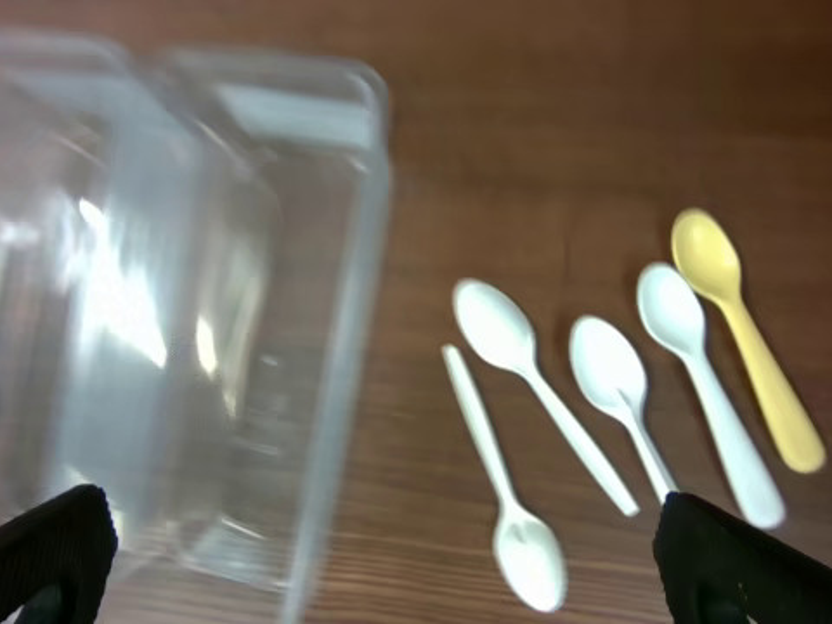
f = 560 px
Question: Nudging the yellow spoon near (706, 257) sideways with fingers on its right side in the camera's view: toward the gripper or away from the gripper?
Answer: toward the gripper

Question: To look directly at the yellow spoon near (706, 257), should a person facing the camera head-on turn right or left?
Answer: left

